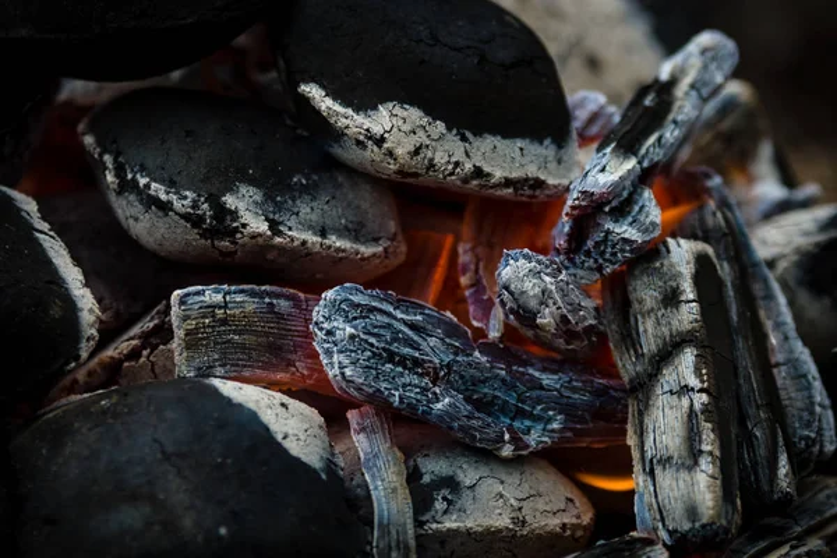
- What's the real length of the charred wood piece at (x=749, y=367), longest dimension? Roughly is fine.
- 6 centimeters
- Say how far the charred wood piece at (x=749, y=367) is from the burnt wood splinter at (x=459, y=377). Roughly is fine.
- 5 centimeters
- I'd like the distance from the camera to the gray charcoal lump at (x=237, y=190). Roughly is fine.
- 21 centimeters
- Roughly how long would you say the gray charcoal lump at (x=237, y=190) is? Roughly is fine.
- 6 centimeters
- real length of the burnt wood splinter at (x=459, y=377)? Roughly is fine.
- 5 centimeters
